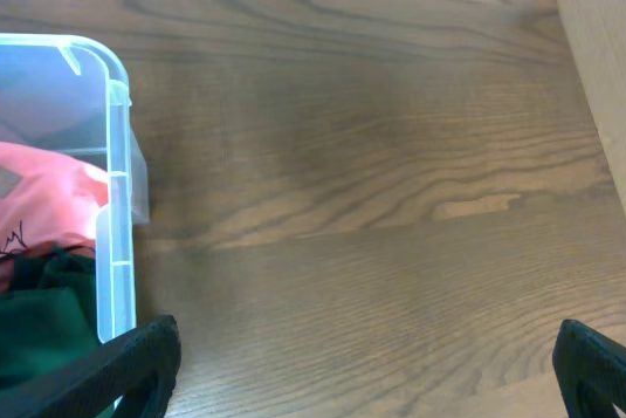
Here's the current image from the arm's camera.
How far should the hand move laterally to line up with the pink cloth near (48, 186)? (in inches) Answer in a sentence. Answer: The side offset from the fingertips to the pink cloth near (48, 186) works out to 9.7 in to the left.
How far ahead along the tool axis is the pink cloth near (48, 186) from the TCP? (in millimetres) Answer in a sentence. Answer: Ignoring sideways offset, the pink cloth near (48, 186) is ahead of the fingertips along the tool axis by 198 mm.
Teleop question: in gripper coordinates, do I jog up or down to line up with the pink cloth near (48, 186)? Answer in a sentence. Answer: For pointing at the pink cloth near (48, 186), the required vertical shift in the end effector's frame is down.
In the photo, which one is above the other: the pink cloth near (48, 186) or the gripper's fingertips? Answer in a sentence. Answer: The pink cloth near (48, 186) appears above the gripper's fingertips in the photo.
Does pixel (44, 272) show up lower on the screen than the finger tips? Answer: No.
